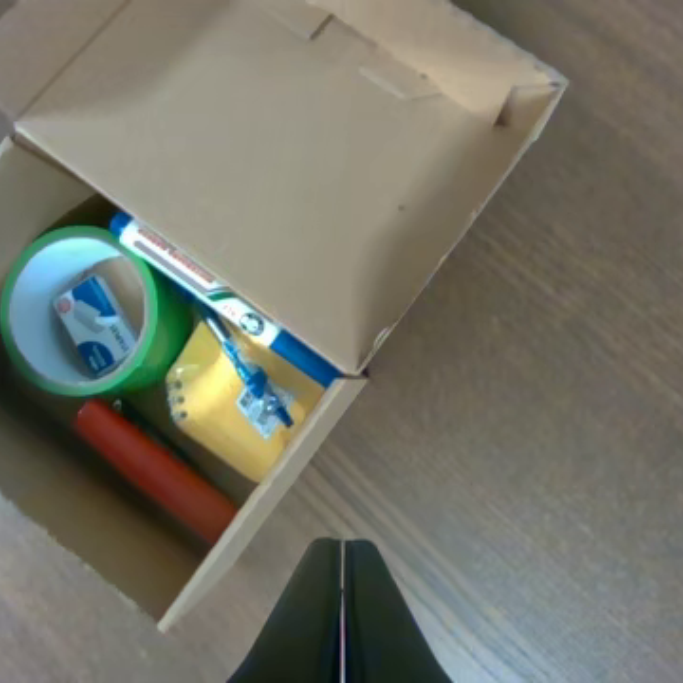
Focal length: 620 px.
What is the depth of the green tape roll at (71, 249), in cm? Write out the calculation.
Actual span ≈ 9.8 cm
Opposite edges: (16, 264), (160, 381)
Apparent span = √((160 − 16)² + (381 − 264)²) = 186 px
Distance = focal length × actual span / apparent span = 620 × 9.8 / 186 = 32.7 cm
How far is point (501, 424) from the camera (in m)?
0.340
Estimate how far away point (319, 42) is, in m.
0.282
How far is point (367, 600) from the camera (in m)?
0.072
